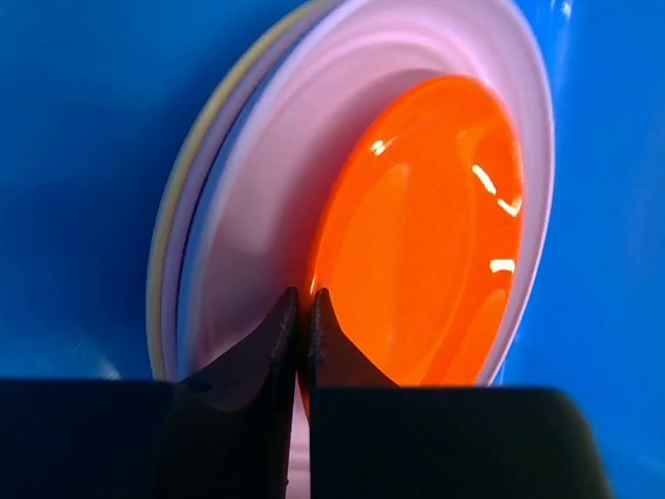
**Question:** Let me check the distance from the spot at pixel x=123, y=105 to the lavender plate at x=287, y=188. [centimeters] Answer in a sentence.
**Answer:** The distance separating the spot at pixel x=123, y=105 and the lavender plate at x=287, y=188 is roughly 5.4 centimeters.

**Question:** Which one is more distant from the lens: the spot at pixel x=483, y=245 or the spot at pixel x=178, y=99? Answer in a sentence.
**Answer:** Seen from the camera, of the spot at pixel x=483, y=245 and the spot at pixel x=178, y=99 the further one is the spot at pixel x=483, y=245.

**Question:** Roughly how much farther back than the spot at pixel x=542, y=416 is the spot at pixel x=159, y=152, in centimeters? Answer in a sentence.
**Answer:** Taking the spot at pixel x=542, y=416 as the reference, the spot at pixel x=159, y=152 is farther away by 10.6 centimeters.

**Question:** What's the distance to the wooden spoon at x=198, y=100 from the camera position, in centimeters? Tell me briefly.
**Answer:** This photo doesn't show any wooden spoon.

